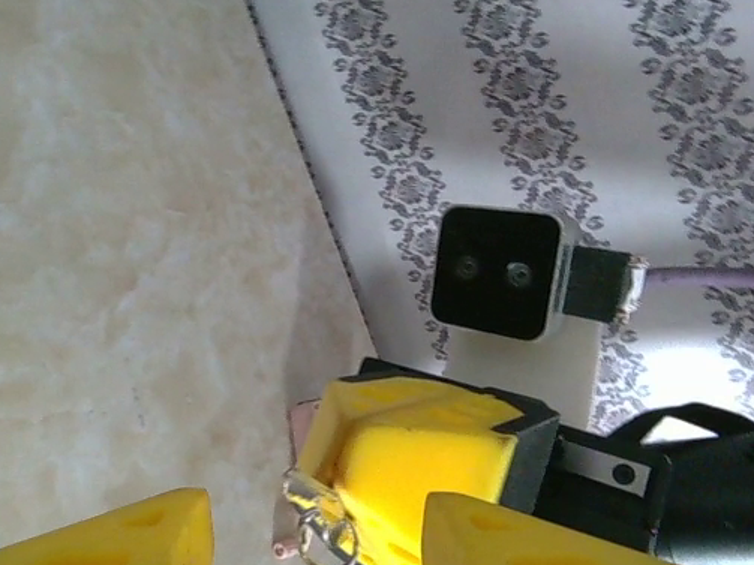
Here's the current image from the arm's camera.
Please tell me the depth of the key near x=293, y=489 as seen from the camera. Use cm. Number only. 13.9
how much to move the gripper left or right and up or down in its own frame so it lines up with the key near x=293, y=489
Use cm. left by 0.6, then down by 2.8
